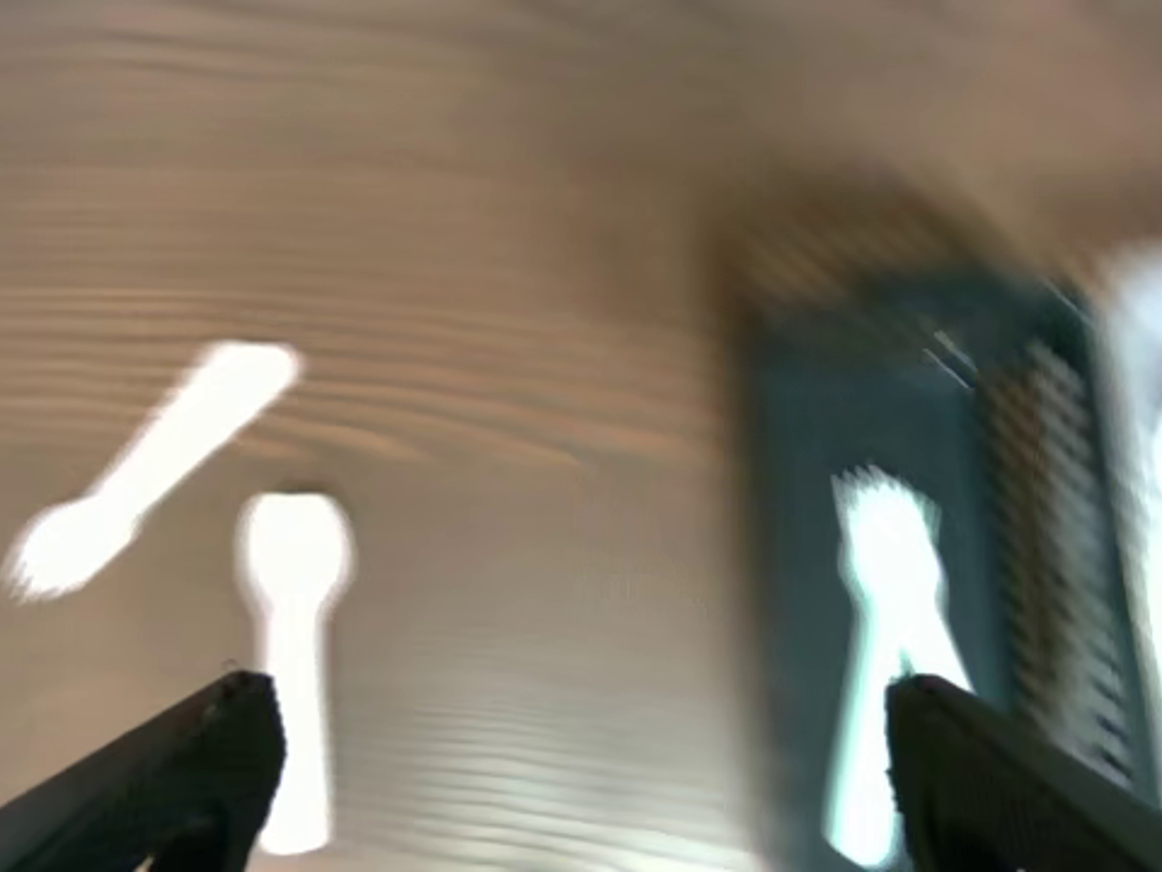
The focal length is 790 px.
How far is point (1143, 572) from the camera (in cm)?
34.4
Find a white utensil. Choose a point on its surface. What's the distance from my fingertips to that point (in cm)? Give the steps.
Where the fingertips would meet: at (566, 716), depth: about 9.5 cm
White utensil: at (243, 374), depth: about 38.2 cm
Ahead = object depth - fingertip depth = 38.2 - 9.5 = 28.7 cm
Right of the fingertips: about -16.0 cm
Down from the fingertips: about -6.5 cm
Distance = sqrt(ahead^2 + right^2 + down^2) = sqrt(28.7^2 + (-16.0)^2 + (-6.5)^2) = 33.5 cm
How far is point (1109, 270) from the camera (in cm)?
36.2
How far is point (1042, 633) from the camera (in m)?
0.346
